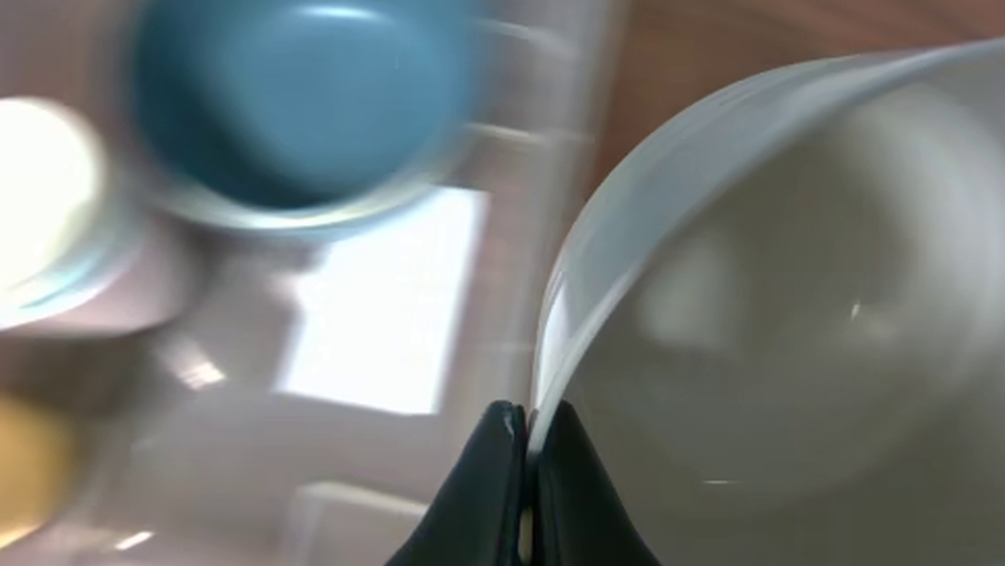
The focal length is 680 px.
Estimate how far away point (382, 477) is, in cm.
32.5
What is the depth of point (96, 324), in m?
0.286
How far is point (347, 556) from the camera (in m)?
0.313
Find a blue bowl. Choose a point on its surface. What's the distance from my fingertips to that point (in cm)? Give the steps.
Where the fingertips would meet: pixel (521, 457), depth ≈ 9.5 cm
Blue bowl: pixel (305, 57), depth ≈ 37.0 cm
Forward = object depth - fingertip depth = 37.0 - 9.5 = 27.5 cm
Right of the fingertips ≈ -11.9 cm
Down from the fingertips ≈ -11.9 cm
Straight-line distance = √(forward² + right² + down²) = √(27.5² + (-11.9)² + (-11.9)²) = 32.2 cm
